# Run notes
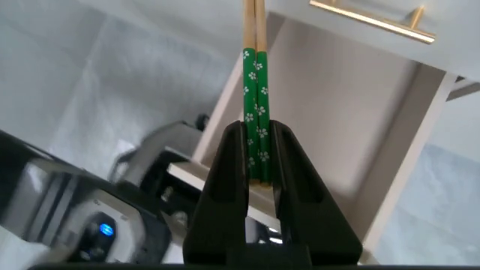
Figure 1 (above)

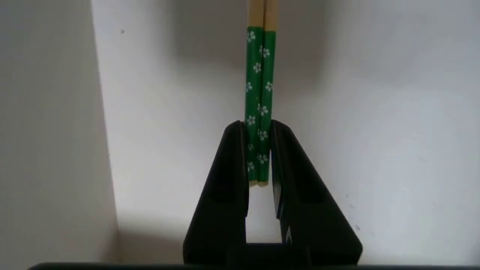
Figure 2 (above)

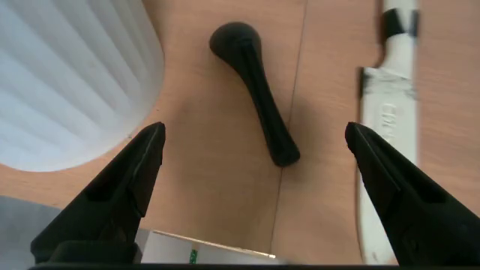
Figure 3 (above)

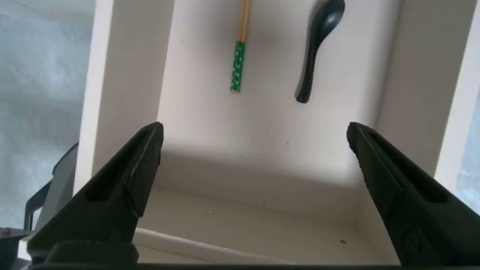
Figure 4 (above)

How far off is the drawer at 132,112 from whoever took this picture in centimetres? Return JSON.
{"value_cm": 31.2}
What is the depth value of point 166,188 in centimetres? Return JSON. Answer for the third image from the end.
{"value_cm": 21.5}
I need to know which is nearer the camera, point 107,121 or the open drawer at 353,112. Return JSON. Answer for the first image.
{"value": "open drawer at 353,112"}
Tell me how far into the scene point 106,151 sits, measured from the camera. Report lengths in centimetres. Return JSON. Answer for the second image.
{"value_cm": 19.7}
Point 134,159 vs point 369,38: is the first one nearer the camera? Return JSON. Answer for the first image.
{"value": false}
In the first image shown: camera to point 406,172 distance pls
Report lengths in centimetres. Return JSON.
{"value_cm": 42.7}
